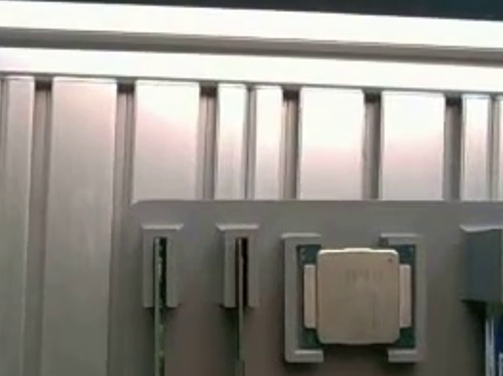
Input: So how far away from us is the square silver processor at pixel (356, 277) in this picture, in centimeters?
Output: Close to 34.2 centimeters.
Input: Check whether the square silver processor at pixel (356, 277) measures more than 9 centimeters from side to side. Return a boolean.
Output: false
